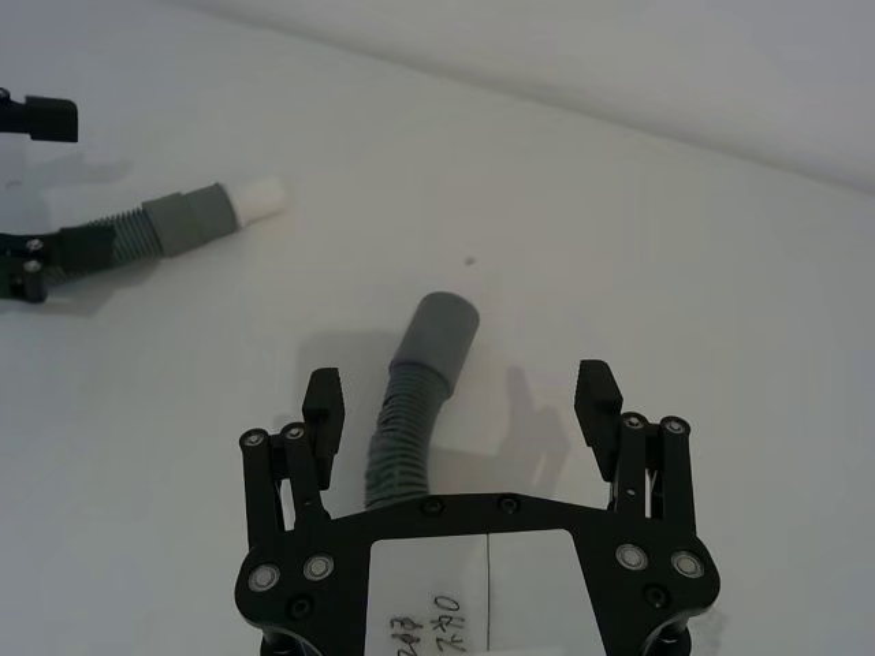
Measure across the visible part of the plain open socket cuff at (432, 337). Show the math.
True size: about 2.6 cm
Edges: (408, 326), (467, 353)
Apparent size = sqrt((467 - 408)^2 + (353 - 326)^2) = 65 px
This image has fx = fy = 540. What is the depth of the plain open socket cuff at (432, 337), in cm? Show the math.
Distance from the camera = focal length * true size / apparent size = 540 * 2.6 / 65 = 21.6 cm
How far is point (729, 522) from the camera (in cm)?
20.2
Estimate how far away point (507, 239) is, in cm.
27.2
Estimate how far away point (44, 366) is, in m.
0.216
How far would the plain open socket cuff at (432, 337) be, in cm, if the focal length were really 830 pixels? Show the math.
Distance from the camera = focal length * true size / apparent size = 830 * 2.6 / 65 = 33.2 cm
